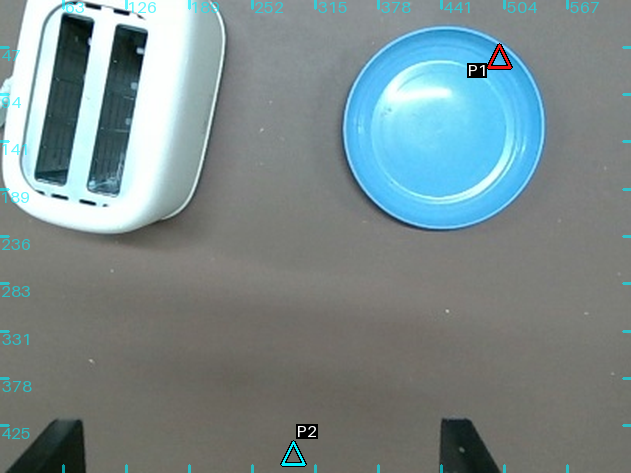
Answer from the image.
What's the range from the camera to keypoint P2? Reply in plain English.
Approximately 66.2 centimetres.

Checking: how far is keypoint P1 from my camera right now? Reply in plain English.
That's 58.4 centimetres.

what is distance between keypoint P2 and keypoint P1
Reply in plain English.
It comes to 46.4 centimetres.

